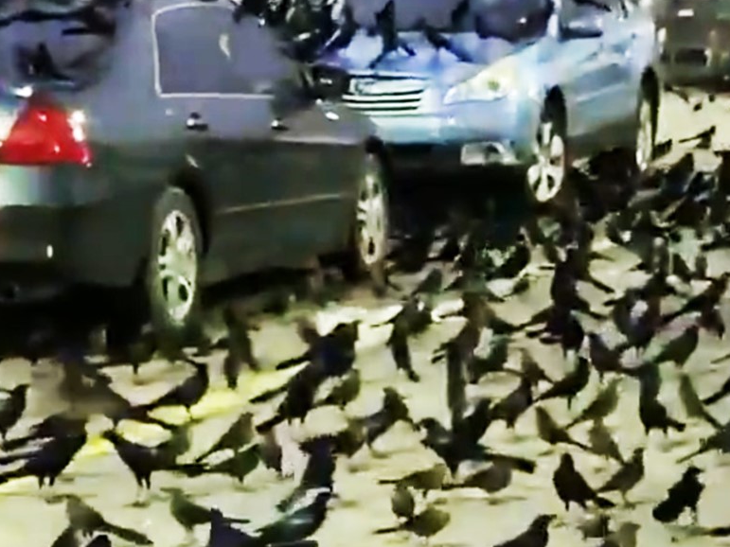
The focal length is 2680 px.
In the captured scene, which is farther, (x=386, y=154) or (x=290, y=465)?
(x=386, y=154)

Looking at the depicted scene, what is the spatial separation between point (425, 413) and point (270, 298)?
287cm

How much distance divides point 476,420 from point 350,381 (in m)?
0.91

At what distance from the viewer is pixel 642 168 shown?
17884mm

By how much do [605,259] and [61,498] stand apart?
5.85 m

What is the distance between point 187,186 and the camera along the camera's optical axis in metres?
10.7

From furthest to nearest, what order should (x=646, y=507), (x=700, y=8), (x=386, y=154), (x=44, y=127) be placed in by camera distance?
(x=700, y=8)
(x=386, y=154)
(x=44, y=127)
(x=646, y=507)

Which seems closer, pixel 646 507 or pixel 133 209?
pixel 646 507

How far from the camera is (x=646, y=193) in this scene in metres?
16.0

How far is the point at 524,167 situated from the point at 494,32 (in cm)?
100

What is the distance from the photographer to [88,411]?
9.26m

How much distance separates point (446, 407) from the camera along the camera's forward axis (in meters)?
9.62

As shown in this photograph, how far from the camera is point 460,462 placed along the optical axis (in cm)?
829

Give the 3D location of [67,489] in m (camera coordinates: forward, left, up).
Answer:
(8.36, 0.91, -0.66)

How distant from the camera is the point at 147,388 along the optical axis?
9.97m

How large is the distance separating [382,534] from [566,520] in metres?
0.56

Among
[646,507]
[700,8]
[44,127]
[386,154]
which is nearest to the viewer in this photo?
[646,507]

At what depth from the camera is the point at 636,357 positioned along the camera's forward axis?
34.2 ft

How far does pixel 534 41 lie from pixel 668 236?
6.17ft

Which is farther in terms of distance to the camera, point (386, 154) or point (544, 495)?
point (386, 154)

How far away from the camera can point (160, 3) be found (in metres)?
10.9

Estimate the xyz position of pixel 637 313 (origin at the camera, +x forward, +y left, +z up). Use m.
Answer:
(10.66, -1.09, -0.16)

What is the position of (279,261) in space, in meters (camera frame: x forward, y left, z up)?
(11.72, 0.37, 0.05)
